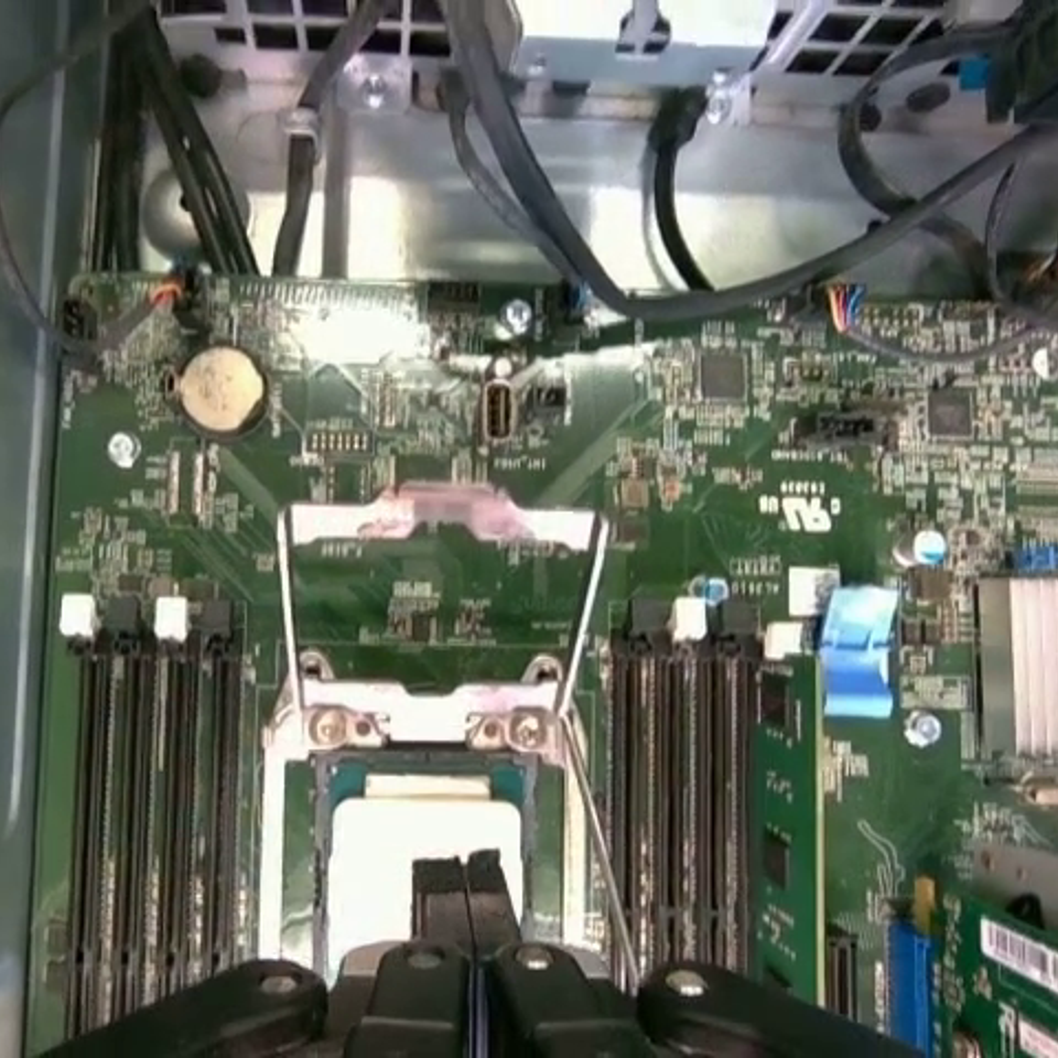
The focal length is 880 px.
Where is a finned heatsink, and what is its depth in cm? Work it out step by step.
Pixel: (1048, 633)
Endpoints: (1049, 580), (1049, 757)
Apparent span = 757 − 580 = 177 px
Real span ≈ 4.1 cm
Depth = focal length × real span ÷ apparent span = 880 × 4.1 ÷ 177 = 20.4 cm
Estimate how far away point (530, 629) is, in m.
0.21
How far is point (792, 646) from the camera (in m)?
0.19
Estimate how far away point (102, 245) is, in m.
0.23
